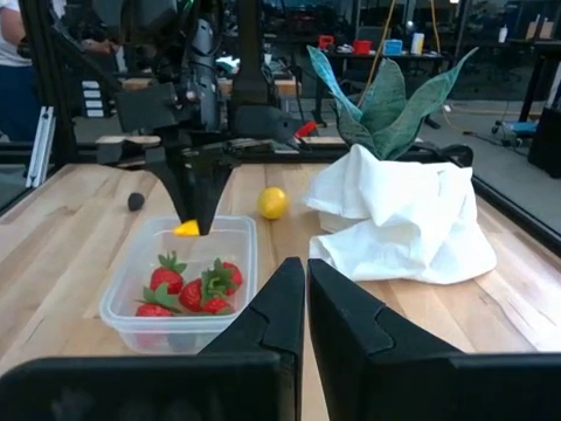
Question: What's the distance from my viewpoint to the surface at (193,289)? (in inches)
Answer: 13.3 in.

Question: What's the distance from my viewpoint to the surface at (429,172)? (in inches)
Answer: 16.9 in.

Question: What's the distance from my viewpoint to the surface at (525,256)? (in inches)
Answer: 17.9 in.

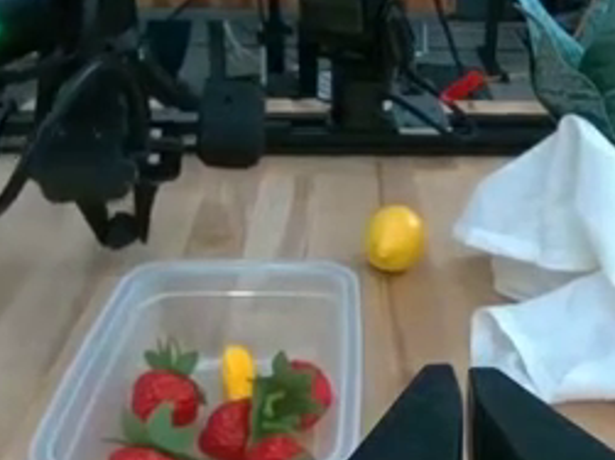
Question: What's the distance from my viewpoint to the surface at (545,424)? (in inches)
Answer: 3.3 in.

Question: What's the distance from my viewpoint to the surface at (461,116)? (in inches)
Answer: 29.4 in.

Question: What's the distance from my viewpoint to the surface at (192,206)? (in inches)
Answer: 24.9 in.

